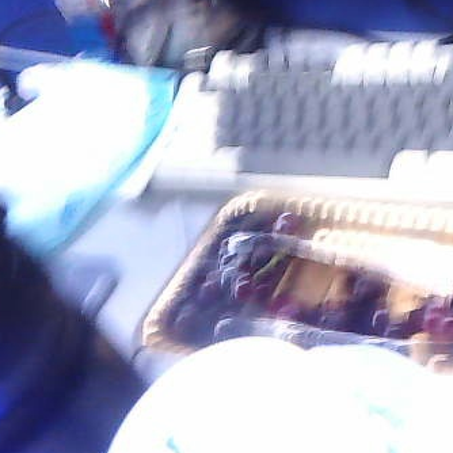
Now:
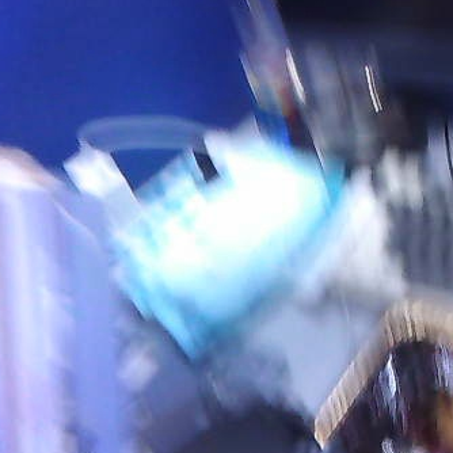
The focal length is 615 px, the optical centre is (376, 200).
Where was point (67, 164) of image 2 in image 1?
out of view
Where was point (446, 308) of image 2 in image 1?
[284, 193]
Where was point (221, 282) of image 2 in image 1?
[31, 202]
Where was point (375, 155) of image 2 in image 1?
[206, 61]
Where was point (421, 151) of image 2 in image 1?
[257, 54]
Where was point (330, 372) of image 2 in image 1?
[167, 275]
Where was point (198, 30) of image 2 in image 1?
out of view
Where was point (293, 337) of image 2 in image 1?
[126, 250]
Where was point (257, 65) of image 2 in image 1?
out of view
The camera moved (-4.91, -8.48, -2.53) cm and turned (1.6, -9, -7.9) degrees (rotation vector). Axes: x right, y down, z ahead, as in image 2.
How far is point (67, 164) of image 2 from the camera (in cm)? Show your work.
Match in image 1: out of view, so can't triangulate
Depth: about 62.8 cm
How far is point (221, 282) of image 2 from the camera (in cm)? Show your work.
Match in image 1: (31, 202)
Lens distortion: small
With the camera's turn undone = (31, 202) rotated by (-1.6, 9, 7.9) degrees = (150, 181)
Disparity in y = 181 - 282 = -101 px
Pixels from centre = 181 - 200 = -19 px
Depth = (focal length * move down - pixels from centre * move ahead) / disparity = (615 * (-8.48) - (-19) * (-2.53)) / (-101) = (-5215.2 - 48.07) / (-101) = -5263.27 / (-101) = 52.1 cm
